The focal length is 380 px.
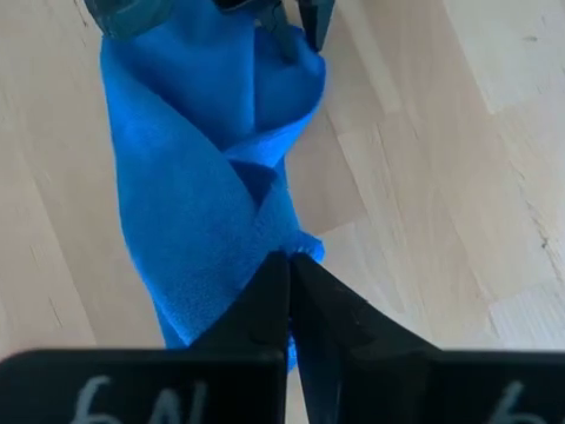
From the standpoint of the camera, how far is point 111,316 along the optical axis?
0.232 metres

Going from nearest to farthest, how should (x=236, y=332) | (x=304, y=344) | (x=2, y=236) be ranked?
(x=236, y=332), (x=304, y=344), (x=2, y=236)

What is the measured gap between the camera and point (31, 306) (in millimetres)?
230

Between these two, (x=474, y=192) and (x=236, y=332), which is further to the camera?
(x=474, y=192)

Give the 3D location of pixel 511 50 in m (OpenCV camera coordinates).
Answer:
(0.140, -0.099, 0.243)

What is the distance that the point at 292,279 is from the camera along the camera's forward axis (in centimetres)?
9.0

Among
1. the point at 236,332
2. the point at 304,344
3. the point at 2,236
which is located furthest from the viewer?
the point at 2,236

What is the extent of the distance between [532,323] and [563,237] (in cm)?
5.5

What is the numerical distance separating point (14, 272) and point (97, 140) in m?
0.099

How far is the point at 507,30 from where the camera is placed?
243 mm

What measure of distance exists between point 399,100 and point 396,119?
0.012m

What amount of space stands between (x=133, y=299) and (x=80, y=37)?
170mm

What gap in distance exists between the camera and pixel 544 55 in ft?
0.800

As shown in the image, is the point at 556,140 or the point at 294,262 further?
the point at 556,140

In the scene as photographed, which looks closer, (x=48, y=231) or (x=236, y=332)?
(x=236, y=332)

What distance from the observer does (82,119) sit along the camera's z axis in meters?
0.234

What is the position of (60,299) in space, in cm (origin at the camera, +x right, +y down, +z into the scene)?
(-14.0, 5.5, 23.1)

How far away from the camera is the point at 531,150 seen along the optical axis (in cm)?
24.2

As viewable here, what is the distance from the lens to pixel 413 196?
24.0cm

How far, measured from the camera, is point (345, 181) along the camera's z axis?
0.238 meters

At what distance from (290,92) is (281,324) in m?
0.183

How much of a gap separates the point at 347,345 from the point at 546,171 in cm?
23.9

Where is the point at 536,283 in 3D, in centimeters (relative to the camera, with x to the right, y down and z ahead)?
(15.3, 4.3, 24.1)
